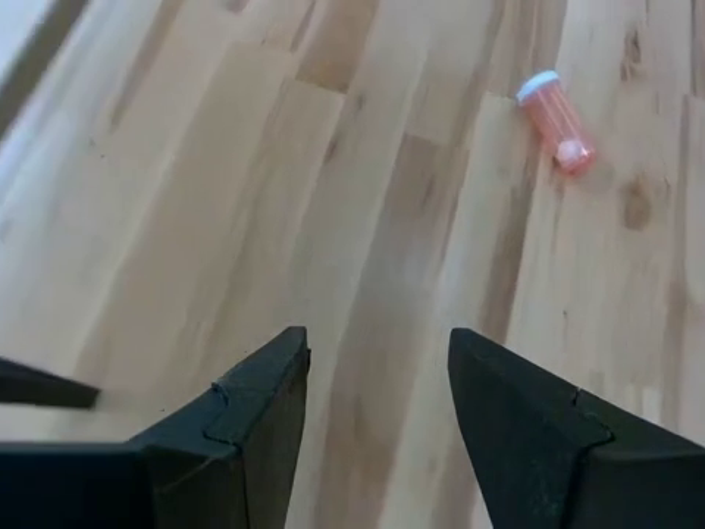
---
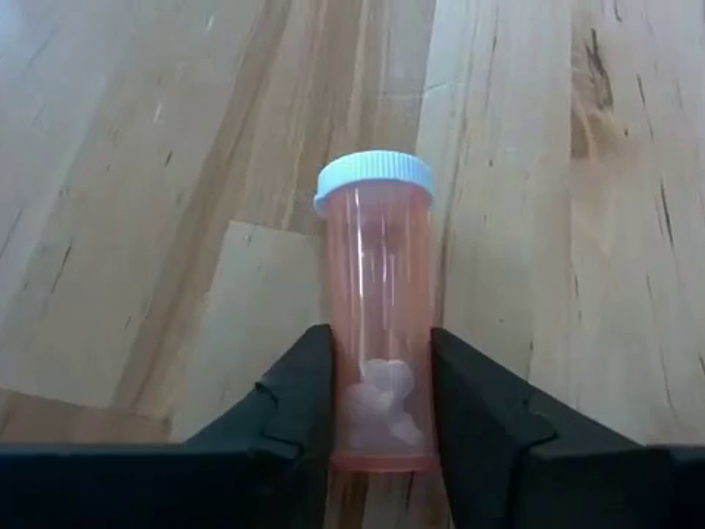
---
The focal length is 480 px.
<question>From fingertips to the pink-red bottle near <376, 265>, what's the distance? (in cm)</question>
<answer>roughly 2.6 cm</answer>
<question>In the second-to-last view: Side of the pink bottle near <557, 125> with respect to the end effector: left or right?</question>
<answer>The answer is right.</answer>
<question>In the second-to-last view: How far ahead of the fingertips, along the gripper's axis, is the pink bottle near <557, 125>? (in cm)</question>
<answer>Looks like 21.2 cm.</answer>
